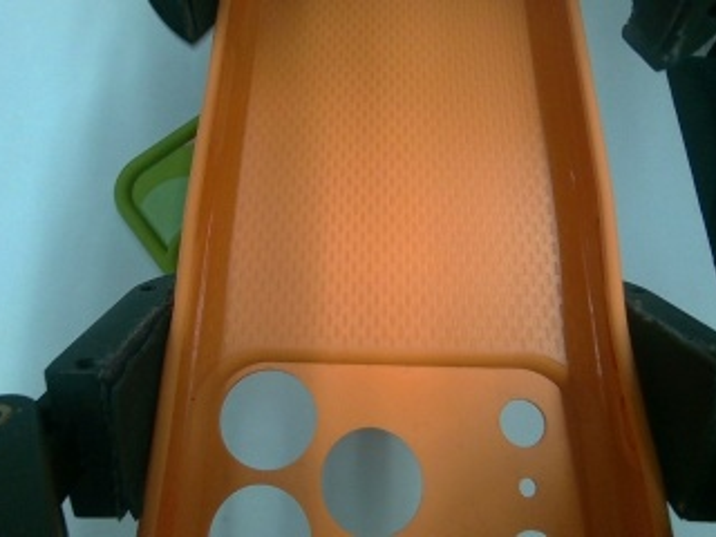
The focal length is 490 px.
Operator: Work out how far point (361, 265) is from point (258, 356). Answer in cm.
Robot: roughly 2.3 centimeters
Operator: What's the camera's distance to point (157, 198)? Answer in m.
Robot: roughly 0.169 meters
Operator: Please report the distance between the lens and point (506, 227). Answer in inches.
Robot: roughly 3.4 inches
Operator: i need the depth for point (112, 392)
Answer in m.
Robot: roughly 0.060 meters
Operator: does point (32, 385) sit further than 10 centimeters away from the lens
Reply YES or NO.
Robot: YES
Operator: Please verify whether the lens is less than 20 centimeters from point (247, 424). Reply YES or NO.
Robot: YES
